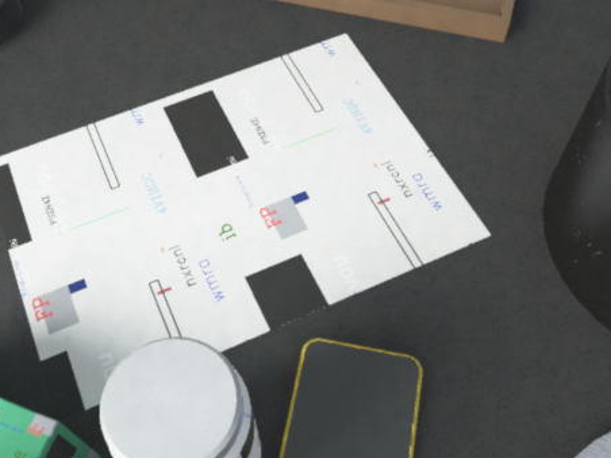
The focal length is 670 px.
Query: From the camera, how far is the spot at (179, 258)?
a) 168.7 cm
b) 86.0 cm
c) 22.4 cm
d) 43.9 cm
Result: d) 43.9 cm
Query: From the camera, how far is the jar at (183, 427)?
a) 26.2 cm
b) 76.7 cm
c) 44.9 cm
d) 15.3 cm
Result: a) 26.2 cm
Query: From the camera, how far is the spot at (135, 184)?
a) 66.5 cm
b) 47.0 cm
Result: b) 47.0 cm
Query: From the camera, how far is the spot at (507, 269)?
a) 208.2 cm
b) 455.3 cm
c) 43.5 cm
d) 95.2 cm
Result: c) 43.5 cm
